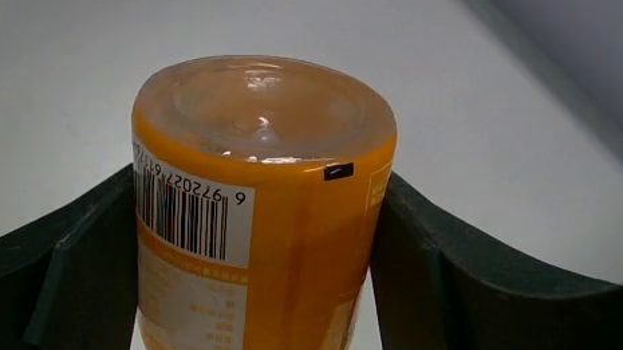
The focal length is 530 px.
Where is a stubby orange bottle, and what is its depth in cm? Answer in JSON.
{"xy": [264, 176], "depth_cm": 9.5}
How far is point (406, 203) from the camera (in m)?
0.11
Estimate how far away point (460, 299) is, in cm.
7.1
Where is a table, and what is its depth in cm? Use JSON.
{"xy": [47, 54], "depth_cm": 50.2}
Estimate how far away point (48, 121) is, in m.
0.48
